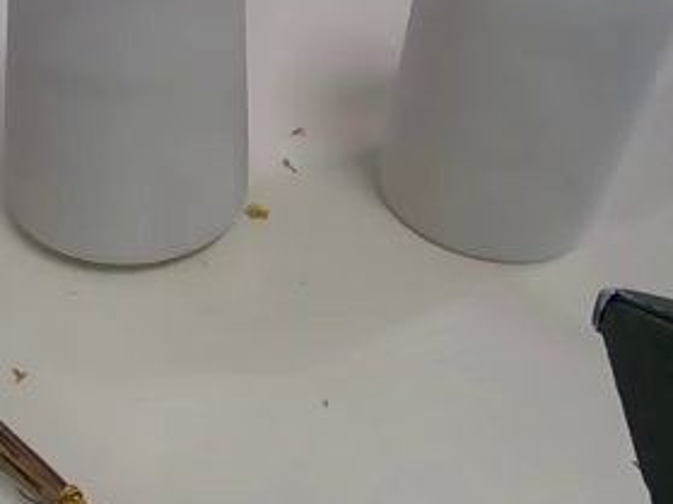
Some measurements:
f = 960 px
Q: Which is nearer to us in this shot, the spot at pixel <305, 186> or the spot at pixel <650, 331>?
A: spot at pixel <650, 331>
Q: The spot at pixel <372, 280> and the spot at pixel <483, 80>: distance, in centimetres? Number only.
A: 7.2
Q: Estimate depth: the spot at pixel <25, 471>. I need it in centimetres. Number only.
A: 22.2
Q: Report the depth value at the spot at pixel <372, 280>. I need it in centimetres. Number only.
A: 30.6
Q: I'd like to know which is nearer the camera: the spot at pixel <664, 230> or the spot at pixel <350, 348>.
A: spot at pixel <350, 348>
